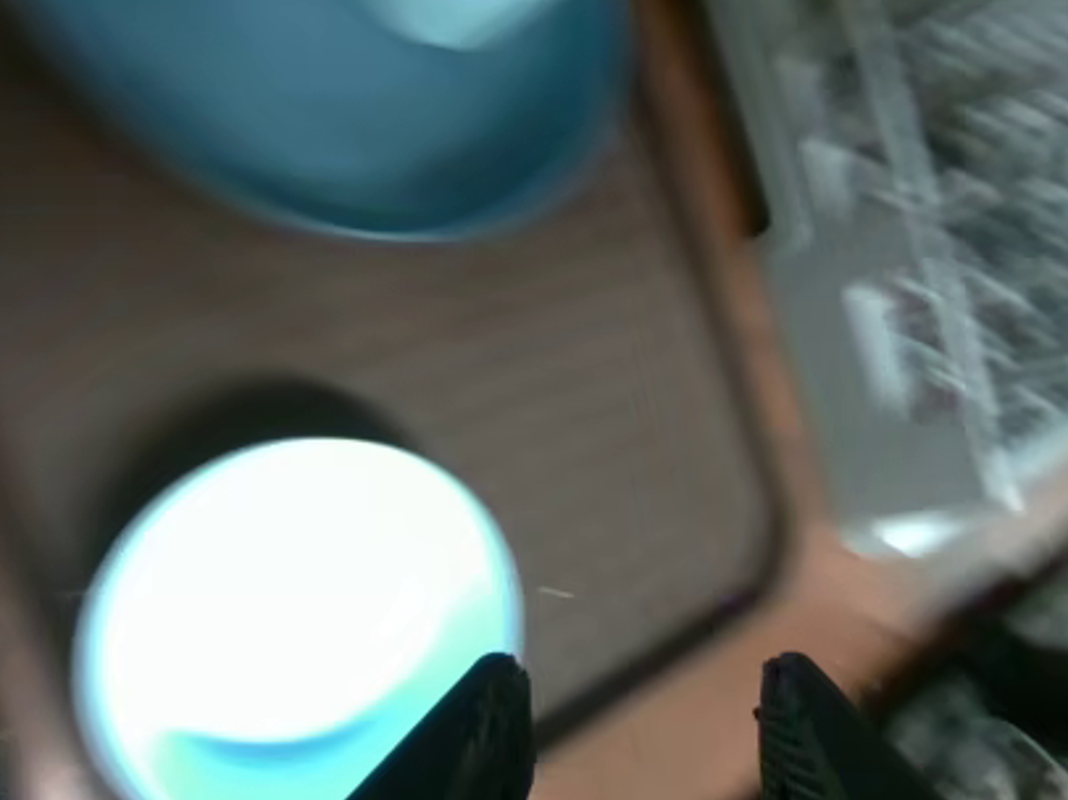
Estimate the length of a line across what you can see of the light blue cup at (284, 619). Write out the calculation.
Actual size ≈ 13.5 cm
Endpoints: (102, 775), (451, 478)
Size in pixels = sqrt((451 - 102)^2 + (775 - 478)^2) = 458 px
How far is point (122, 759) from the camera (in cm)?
22.0
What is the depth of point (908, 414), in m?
0.39
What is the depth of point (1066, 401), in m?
0.55
